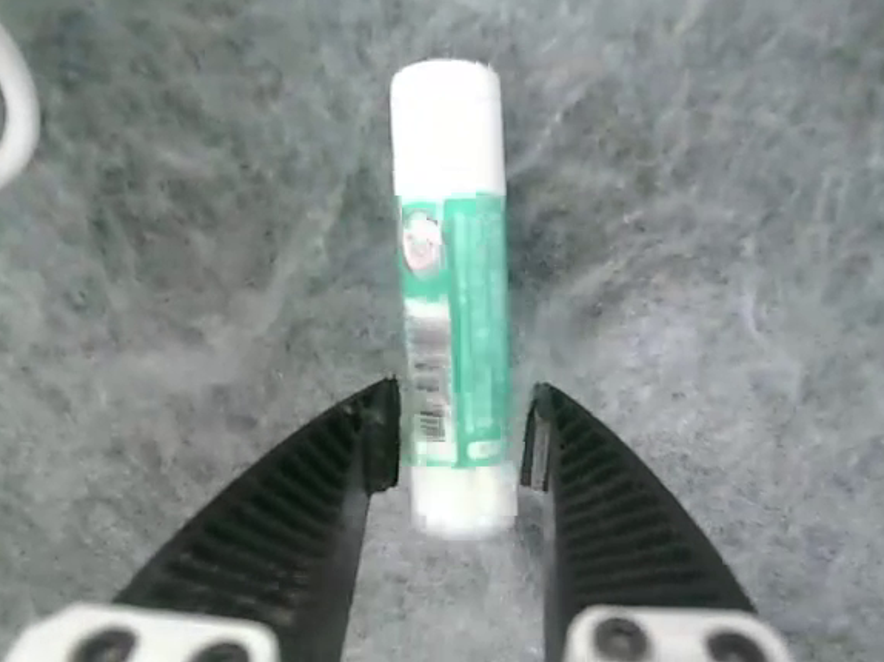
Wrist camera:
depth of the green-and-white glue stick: 12.4 cm
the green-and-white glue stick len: 8.3 cm
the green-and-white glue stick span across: 1.9 cm
